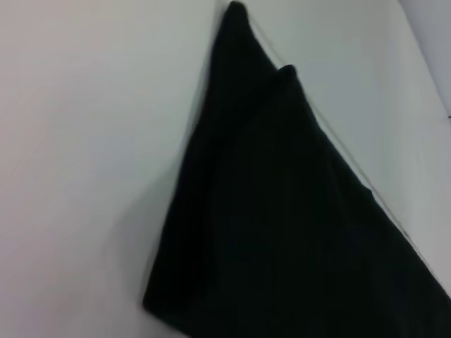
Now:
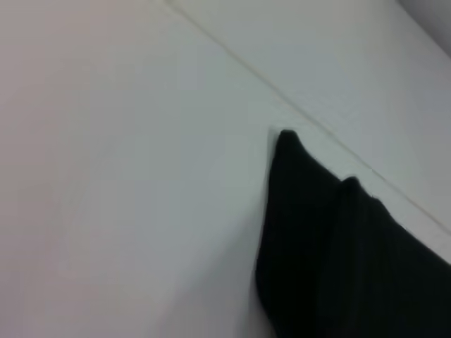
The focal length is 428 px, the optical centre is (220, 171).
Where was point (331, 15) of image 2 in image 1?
out of view
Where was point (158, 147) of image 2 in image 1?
out of view
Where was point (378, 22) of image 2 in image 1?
out of view
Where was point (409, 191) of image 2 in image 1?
[280, 54]
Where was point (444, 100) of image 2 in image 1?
out of view
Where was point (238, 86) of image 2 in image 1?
out of view
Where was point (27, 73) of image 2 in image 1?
out of view
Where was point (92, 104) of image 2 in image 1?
out of view
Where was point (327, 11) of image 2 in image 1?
out of view
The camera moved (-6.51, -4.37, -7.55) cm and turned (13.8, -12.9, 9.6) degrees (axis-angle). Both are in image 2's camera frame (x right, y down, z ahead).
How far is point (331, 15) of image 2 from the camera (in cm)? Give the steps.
Same point in image 1: out of view, so can't triangulate
Depth by eye ≈ 53.8 cm
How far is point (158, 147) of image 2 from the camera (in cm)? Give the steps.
Same point in image 1: out of view, so can't triangulate
Depth by eye ≈ 24.0 cm
